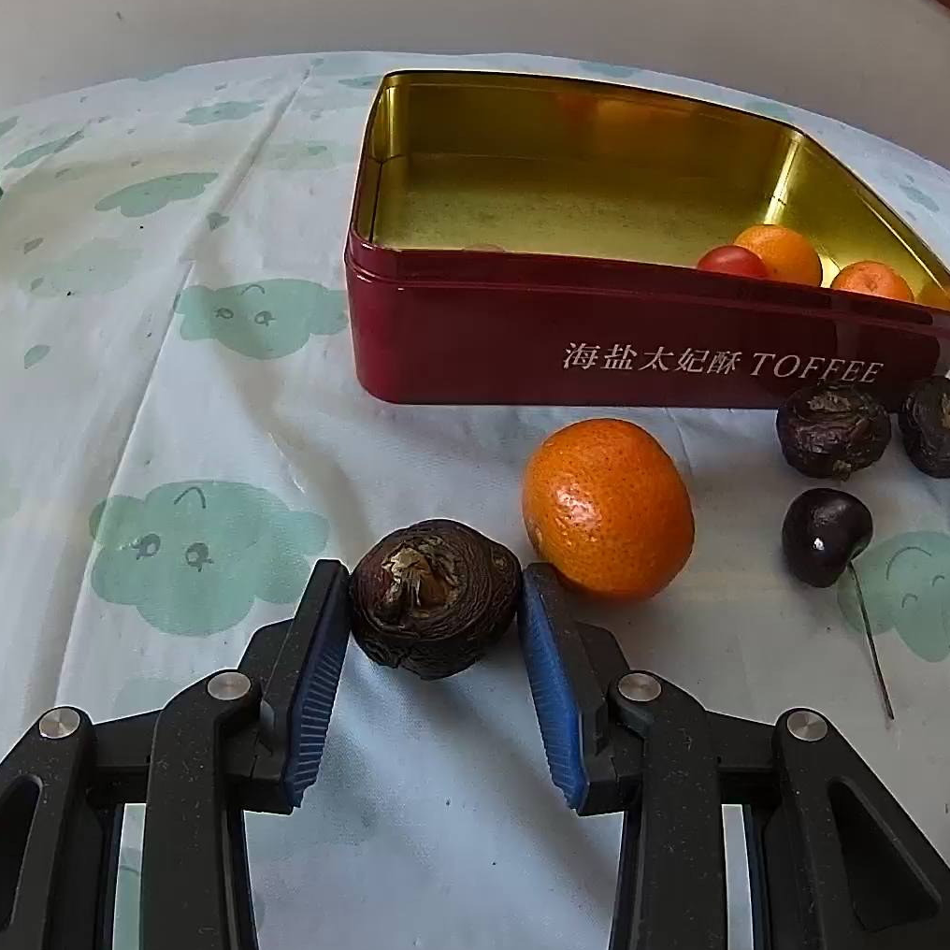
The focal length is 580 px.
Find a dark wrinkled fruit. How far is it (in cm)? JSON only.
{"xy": [434, 611], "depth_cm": 10.6}
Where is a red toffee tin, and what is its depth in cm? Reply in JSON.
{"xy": [616, 347], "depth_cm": 15.3}
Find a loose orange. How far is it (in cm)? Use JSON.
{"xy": [607, 510], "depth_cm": 10.7}
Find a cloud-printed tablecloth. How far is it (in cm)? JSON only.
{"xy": [55, 450], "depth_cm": 15.4}
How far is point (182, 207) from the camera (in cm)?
24.8
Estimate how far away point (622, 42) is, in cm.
50.7
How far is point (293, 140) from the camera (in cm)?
30.1
